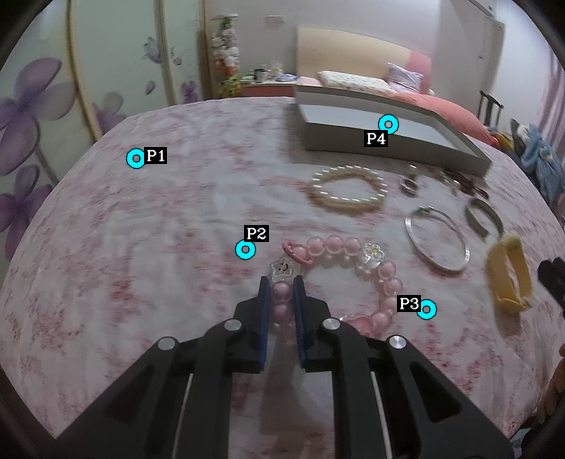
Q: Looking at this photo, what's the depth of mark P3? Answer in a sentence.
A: The camera depth at mark P3 is 11.7 centimeters.
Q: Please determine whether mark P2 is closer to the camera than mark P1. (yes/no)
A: yes
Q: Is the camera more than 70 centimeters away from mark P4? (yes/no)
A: no
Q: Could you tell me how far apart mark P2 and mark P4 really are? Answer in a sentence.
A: A string stretched from mark P2 to mark P4 would measure 34.5 centimeters.
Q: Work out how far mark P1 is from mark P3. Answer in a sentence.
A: The Euclidean distance from mark P1 to mark P3 measures 35.6 centimeters.
